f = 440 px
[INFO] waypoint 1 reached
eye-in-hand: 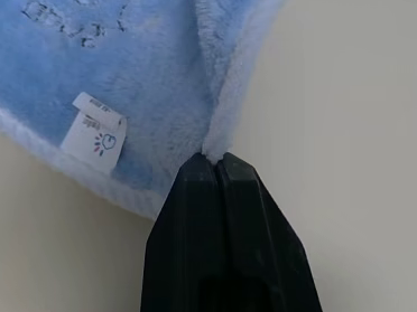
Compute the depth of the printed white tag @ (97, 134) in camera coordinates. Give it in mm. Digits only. 148
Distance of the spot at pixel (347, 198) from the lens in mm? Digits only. 174
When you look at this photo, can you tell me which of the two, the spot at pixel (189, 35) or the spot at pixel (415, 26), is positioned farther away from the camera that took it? spot at pixel (415, 26)
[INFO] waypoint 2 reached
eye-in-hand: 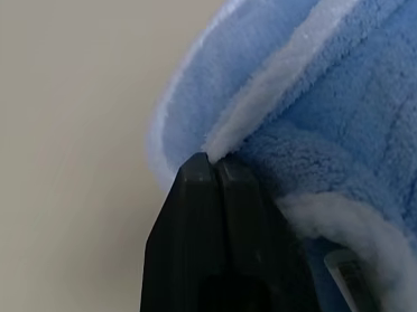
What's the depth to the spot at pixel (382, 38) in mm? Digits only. 114
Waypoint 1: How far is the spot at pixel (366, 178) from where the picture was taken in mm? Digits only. 175
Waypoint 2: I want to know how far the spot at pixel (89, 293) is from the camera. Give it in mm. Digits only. 140
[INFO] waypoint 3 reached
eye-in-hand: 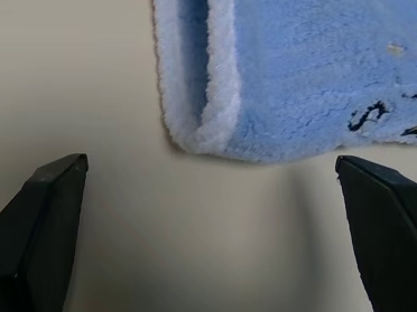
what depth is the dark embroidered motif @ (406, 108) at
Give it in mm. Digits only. 146
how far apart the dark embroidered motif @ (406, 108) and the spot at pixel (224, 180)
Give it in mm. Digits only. 63
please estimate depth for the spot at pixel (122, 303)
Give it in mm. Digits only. 118
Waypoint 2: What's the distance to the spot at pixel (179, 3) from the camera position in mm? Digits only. 148
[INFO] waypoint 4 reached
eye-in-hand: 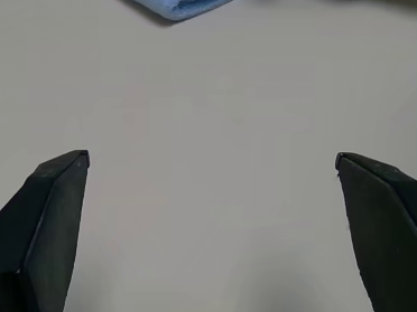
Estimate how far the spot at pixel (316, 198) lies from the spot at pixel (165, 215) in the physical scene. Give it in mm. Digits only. 72
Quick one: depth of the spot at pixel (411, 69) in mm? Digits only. 295
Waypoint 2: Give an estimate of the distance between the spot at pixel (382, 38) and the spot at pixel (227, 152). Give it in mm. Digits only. 49
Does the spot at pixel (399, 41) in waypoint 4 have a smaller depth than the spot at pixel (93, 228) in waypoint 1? no
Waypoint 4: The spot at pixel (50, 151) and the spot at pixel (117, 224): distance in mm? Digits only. 62
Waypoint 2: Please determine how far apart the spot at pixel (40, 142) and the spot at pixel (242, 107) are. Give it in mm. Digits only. 84
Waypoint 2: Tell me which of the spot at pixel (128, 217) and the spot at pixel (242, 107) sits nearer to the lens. spot at pixel (242, 107)
